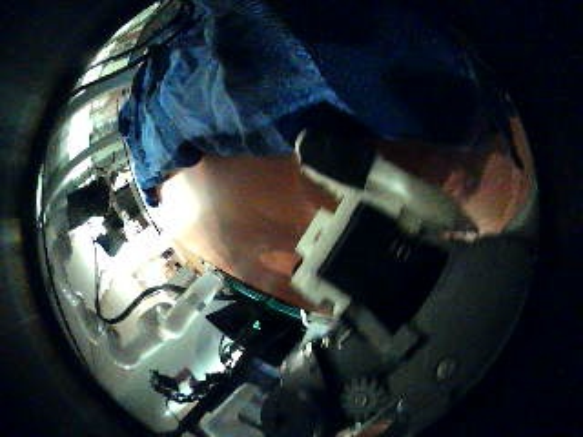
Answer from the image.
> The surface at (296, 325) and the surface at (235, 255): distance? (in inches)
15.8 inches
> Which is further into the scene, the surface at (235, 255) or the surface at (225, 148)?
The surface at (235, 255) is further.
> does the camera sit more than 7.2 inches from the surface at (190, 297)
Yes.
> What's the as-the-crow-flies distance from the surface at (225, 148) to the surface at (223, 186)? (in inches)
Best guess: 1.9 inches.
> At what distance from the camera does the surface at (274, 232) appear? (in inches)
About 4.9 inches.
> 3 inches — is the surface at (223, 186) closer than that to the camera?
No.
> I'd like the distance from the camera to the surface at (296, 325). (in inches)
That's 15.8 inches.
